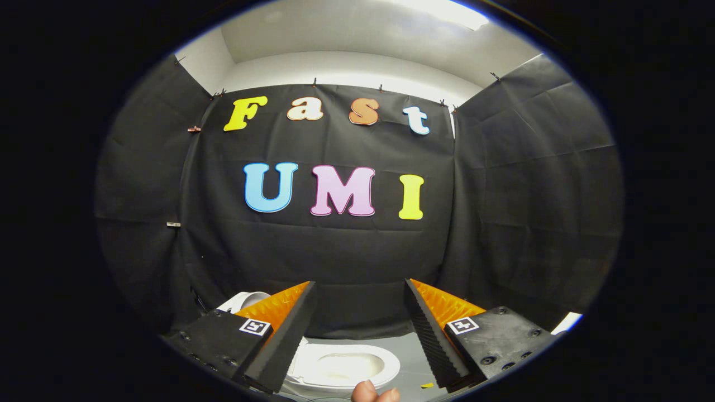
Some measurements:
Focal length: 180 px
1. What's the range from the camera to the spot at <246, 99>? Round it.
91 cm.
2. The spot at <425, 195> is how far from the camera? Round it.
111 cm.
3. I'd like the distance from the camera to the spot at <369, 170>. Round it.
105 cm.
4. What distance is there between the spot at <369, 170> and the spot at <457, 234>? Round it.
74 cm.
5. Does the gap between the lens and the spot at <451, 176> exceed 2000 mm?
Nope.
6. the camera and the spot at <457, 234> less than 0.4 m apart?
Nope.
